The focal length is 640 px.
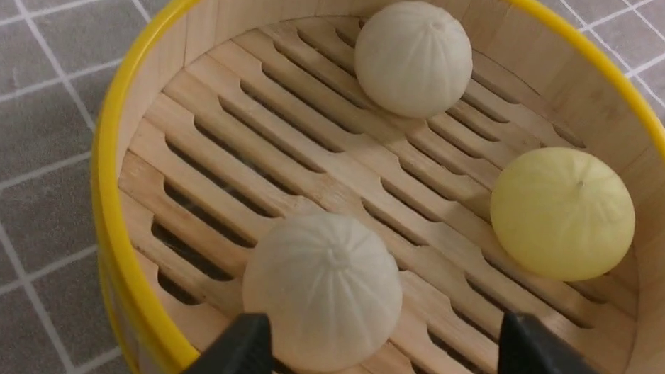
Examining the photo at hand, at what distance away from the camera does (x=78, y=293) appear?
0.724 feet

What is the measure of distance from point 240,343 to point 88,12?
22.4cm

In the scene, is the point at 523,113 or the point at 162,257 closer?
the point at 162,257

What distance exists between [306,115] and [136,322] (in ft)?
0.370

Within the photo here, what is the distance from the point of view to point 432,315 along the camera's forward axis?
22.1 cm

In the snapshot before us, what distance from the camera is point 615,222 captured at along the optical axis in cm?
22.8

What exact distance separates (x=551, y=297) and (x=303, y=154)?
0.108 metres

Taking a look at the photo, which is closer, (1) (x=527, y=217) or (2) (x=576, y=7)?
(1) (x=527, y=217)

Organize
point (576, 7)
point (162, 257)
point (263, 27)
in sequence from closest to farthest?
point (162, 257), point (263, 27), point (576, 7)

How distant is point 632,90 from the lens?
0.256 m

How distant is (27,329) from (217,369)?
144 mm

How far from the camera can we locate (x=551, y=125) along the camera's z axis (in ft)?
0.922

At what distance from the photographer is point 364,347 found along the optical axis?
0.650ft

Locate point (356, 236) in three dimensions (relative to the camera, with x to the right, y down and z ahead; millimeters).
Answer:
(8, 16, 207)

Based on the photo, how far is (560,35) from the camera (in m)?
0.268

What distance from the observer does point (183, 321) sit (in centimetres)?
19.6

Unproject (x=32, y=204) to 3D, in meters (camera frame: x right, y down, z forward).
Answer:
(-0.105, 0.006, 0.232)

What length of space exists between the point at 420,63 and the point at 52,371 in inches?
6.59

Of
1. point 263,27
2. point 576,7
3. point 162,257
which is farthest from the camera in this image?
point 576,7

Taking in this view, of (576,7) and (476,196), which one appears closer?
(476,196)

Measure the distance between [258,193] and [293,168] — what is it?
0.017 m

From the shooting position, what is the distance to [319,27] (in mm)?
276

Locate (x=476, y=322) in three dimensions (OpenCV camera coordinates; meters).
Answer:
(0.052, 0.049, 0.228)
